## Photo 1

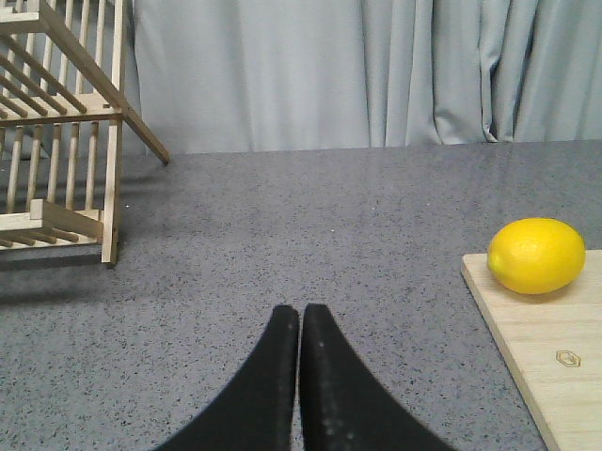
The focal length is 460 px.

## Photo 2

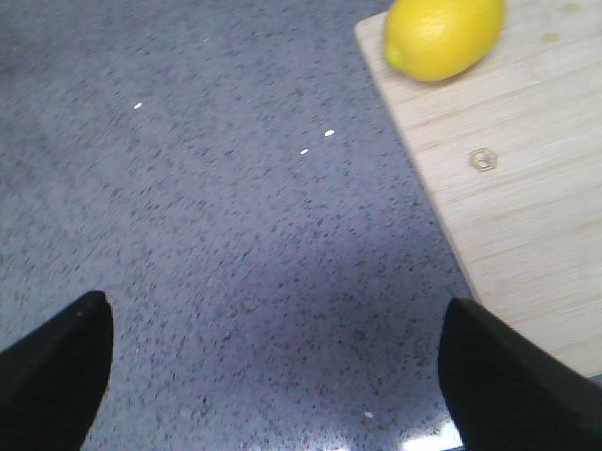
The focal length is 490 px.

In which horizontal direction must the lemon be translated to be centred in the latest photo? left
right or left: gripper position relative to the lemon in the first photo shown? left
